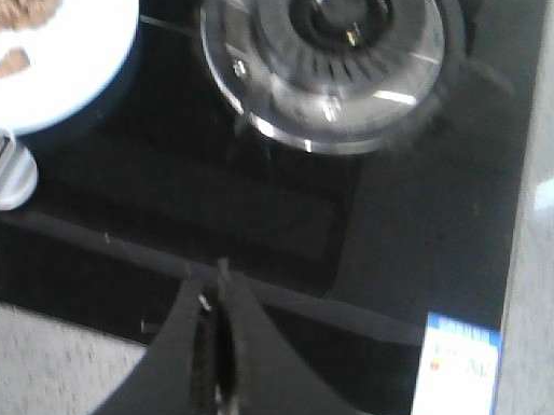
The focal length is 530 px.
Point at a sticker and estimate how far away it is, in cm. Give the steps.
Position in the image: (456, 374)
Endpoints: (417, 374), (496, 387)
Span in the image = sqrt((496 - 417)^2 + (387 - 374)^2) = 80 px
Physical span ≈ 4.7 cm
Depth = focal length * physical span / span in the image = 530 * 4.7 / 80 = 31.1 cm
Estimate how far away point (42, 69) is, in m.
0.352
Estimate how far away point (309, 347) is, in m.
0.315
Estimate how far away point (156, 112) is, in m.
0.350
